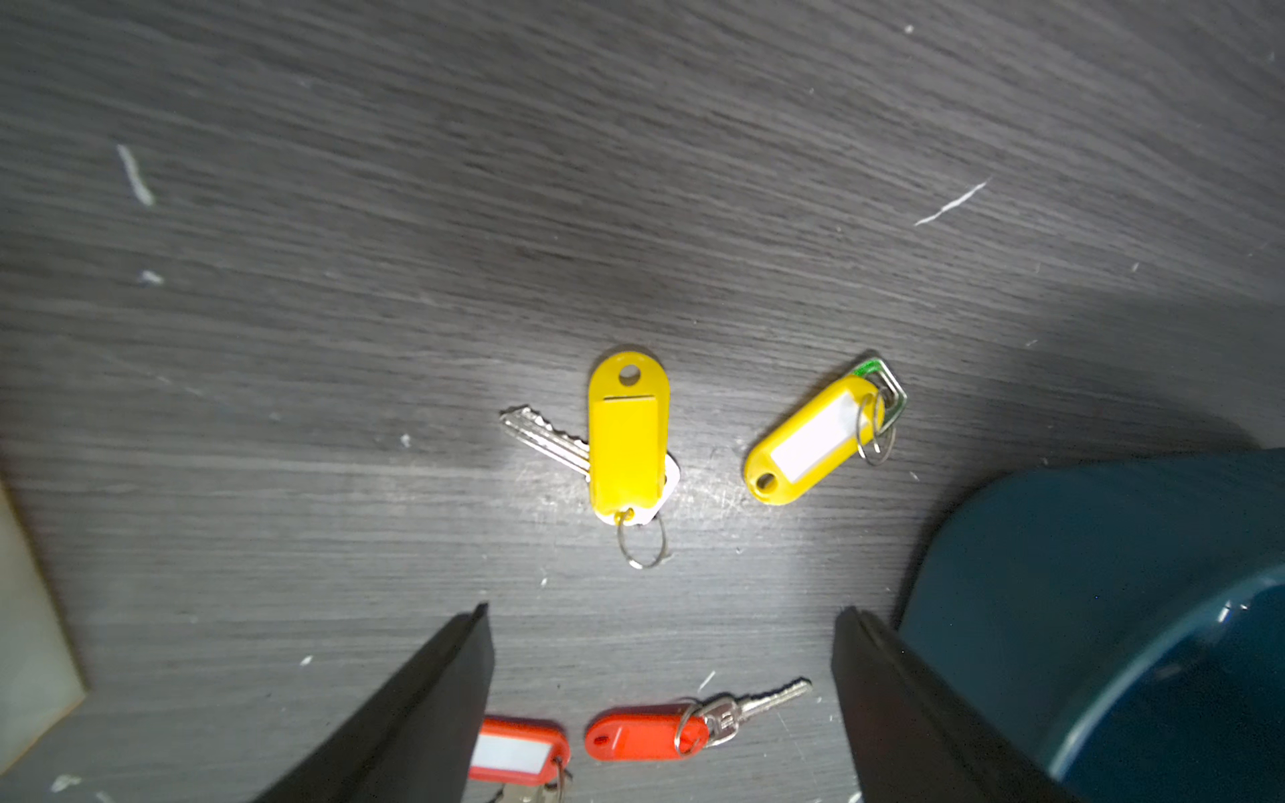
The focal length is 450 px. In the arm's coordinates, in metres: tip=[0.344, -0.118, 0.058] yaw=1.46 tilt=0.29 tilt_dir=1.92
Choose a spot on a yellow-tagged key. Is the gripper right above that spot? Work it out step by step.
Yellow-tagged key: pixel (814, 441)
Going straight down, the gripper lands at: (616, 524)
Gap right in the picture ≈ 0.062 m
Gap up in the picture ≈ 0.019 m
Picture right, in the arm's axes = (cos(yaw), sin(yaw)) = (cos(1.46), sin(1.46)) = (0.111, 0.994)
Picture up, in the arm's axes = (-sin(yaw), cos(yaw)) = (-0.994, 0.111)
Move = gap right * picture right + gap up * picture up = 0.062 * (0.111, 0.994) + 0.019 * (-0.994, 0.111) = (-0.012, 0.064) m
New position = tip + move = (0.344, -0.118) + (-0.012, 0.064) = (0.332, -0.054) m
Distance to move = sqrt((-0.012)^2 + 0.064^2) = 0.065 m
Lined up (within 0.02 m)? 0.065 >= 0.02, so no
